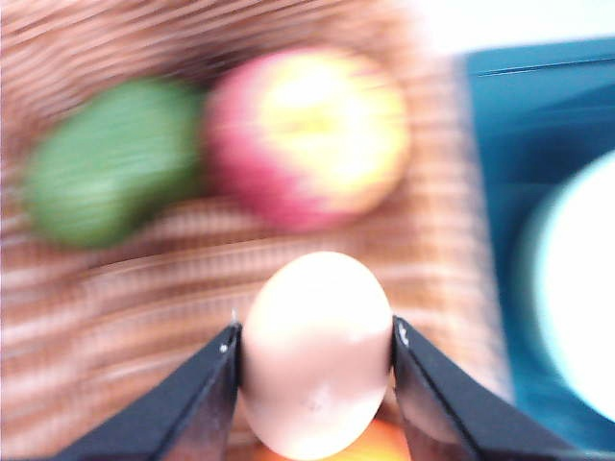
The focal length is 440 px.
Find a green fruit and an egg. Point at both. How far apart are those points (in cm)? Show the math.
Green fruit: pixel (107, 173), depth ≈ 16.0 cm
Egg: pixel (316, 356), depth ≈ 10.2 cm
Offset in the image plane ≈ 9.2 cm
Depth offset = 16.0 - 10.2 = 5.8 cm
Straight-line distance = sqrt(offset in the image plane^2 + depth offset^2) = sqrt(9.2^2 + 5.8^2) = 10.9 cm
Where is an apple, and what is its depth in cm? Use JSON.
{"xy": [307, 139], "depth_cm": 15.5}
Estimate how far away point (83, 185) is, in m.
0.16
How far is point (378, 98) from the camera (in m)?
0.17
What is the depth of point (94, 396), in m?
0.20
